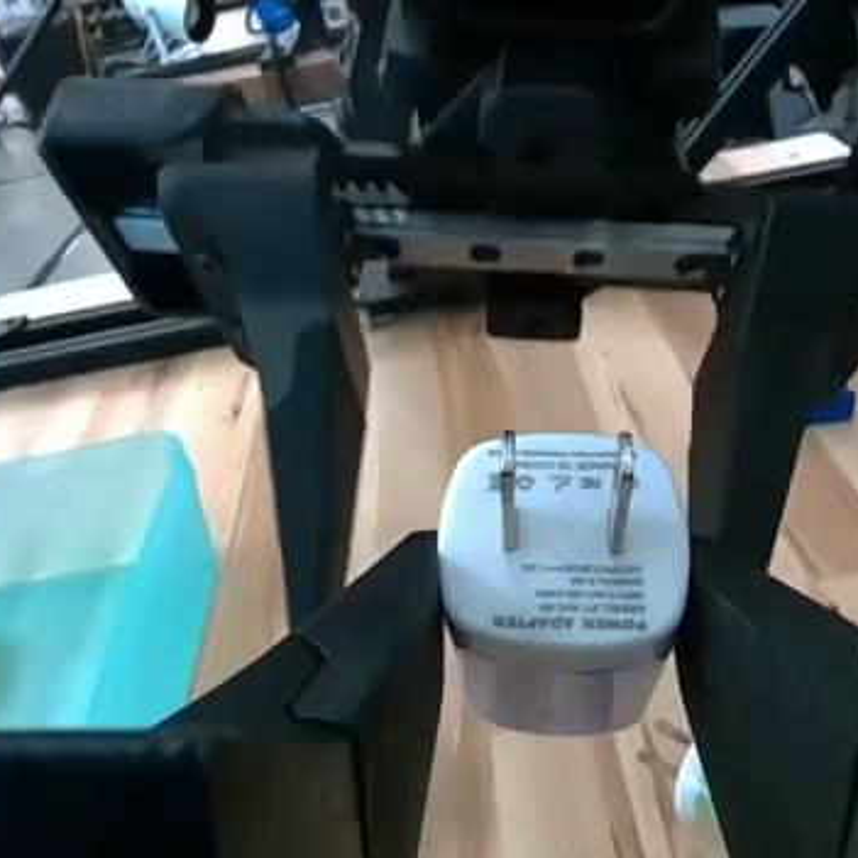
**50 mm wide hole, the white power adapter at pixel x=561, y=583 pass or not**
yes

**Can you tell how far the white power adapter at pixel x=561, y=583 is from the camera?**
0.092 m

